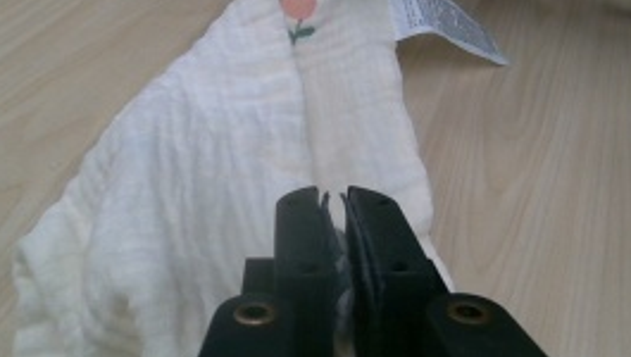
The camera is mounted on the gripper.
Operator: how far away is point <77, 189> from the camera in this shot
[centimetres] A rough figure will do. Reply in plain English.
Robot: Point <77, 189> has a depth from the camera of 18 cm.
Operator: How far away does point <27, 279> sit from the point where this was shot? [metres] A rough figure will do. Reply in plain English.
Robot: Point <27, 279> is at a depth of 0.16 m.
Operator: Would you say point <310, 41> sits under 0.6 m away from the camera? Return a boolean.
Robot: true
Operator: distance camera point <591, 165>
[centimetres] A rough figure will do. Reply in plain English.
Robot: Along the camera's viewing axis, point <591, 165> is 25 cm out.
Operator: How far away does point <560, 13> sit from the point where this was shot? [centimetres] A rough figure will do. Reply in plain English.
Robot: Along the camera's viewing axis, point <560, 13> is 34 cm out.
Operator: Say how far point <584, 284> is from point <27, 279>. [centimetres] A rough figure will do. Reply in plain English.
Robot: Point <27, 279> lies at a distance from point <584, 284> of about 20 cm.
